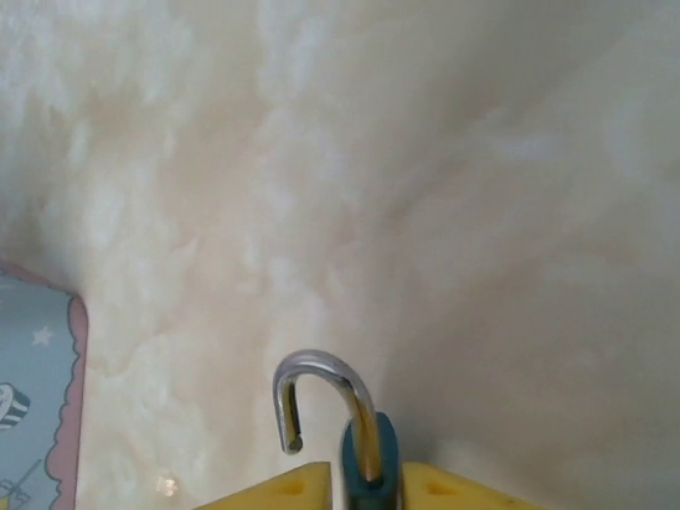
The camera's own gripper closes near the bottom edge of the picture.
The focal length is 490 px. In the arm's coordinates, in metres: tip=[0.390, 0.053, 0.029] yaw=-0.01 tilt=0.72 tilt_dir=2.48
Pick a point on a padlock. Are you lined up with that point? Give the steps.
Padlock: pixel (371, 496)
Where the gripper would land if lowered straight down: (368, 487)
Error right in the picture ≈ 0.004 m
Error up in the picture ≈ 0.000 m
Picture right, in the arm's axes = (cos(yaw), sin(yaw)) = (cos(-0.01), sin(-0.01)) = (1.000, -0.010)
Picture up, in the arm's axes = (-sin(yaw), cos(yaw)) = (0.010, 1.000)
Move = error right × picture right + error up × picture up = 0.004 × (1.000, -0.010) + 0.000 × (0.010, 1.000) = (0.004, 0.000) m
New position = tip + move = (0.390, 0.053) + (0.004, 0.000) = (0.394, 0.053) m
Distance to move = √(0.004² + 0.000²) = 0.004 m
Lined up (within 0.02 m)? 0.004 < 0.02, so yes
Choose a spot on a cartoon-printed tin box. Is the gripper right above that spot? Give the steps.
Cartoon-printed tin box: pixel (4, 434)
Where the gripper would land if lowered straight down: (368, 487)
Error right in the picture ≈ -0.146 m
Error up in the picture ≈ -0.013 m (measured parallel to the ground, though from here the point appears above the landing spot)
Picture right, in the arm's axes = (cos(yaw), sin(yaw)) = (cos(-0.01), sin(-0.01)) = (1.000, -0.010)
Picture up, in the arm's axes = (-sin(yaw), cos(yaw)) = (0.010, 1.000)
Move = error right × picture right + error up × picture up = -0.146 × (1.000, -0.010) + (-0.013) × (0.010, 1.000) = (-0.146, -0.012) m
New position = tip + move = (0.390, 0.053) + (-0.146, -0.012) = (0.244, 0.041) m
Distance to move = √((-0.146)² + (-0.012)²) = 0.146 m
Lined up (within 0.02 m)? 0.146 ≥ 0.02, so no
